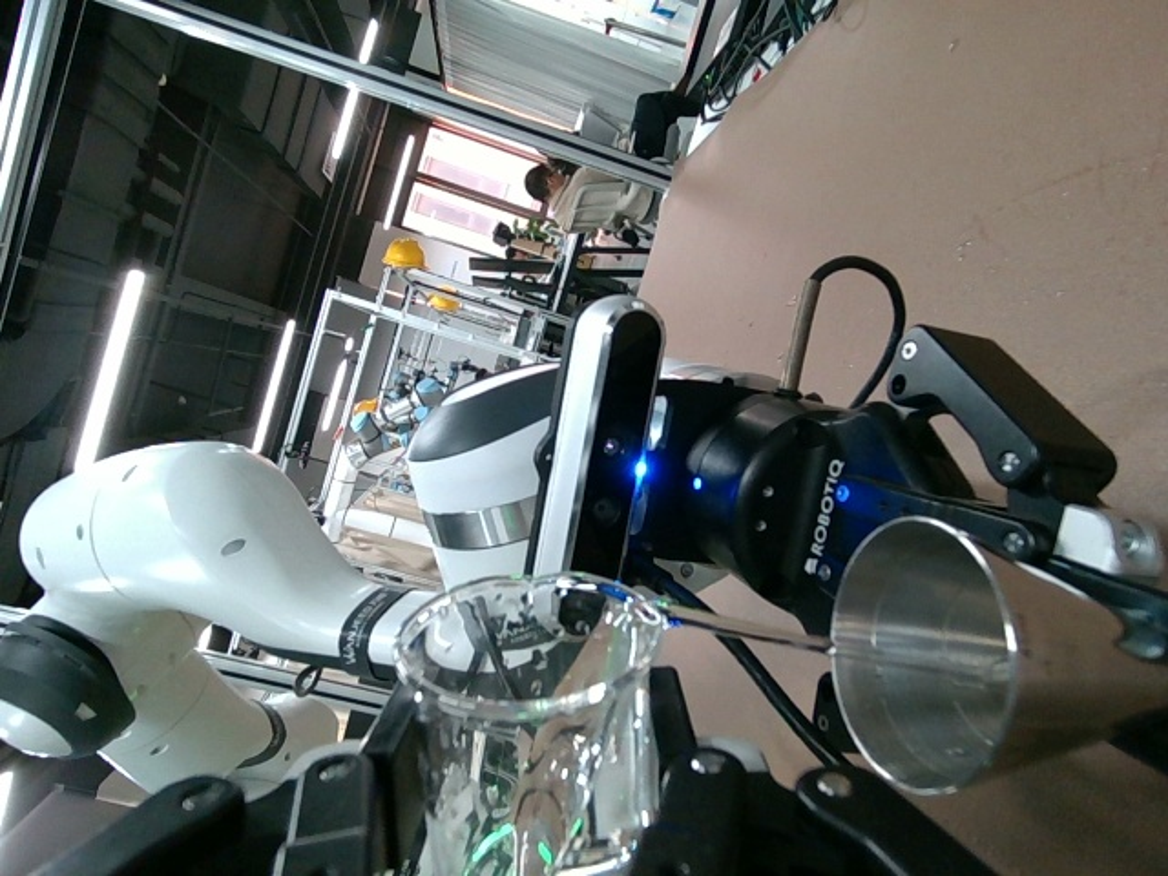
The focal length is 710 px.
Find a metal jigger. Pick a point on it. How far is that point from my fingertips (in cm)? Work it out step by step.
Where the fingertips would meet: at (541, 698), depth: about 16.4 cm
Metal jigger: at (979, 667), depth: about 18.5 cm
Forward = object depth - fingertip depth = 18.5 - 16.4 = 2.1 cm
Right of the fingertips: about 11.4 cm
Down from the fingertips: about 0.0 cm
Straight-line distance = sqrt(forward^2 + right^2 + down^2) = sqrt(2.1^2 + 11.4^2 + 0.0^2) = 11.6 cm
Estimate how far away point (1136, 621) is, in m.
0.16
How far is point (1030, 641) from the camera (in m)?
0.15
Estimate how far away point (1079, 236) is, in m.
0.33
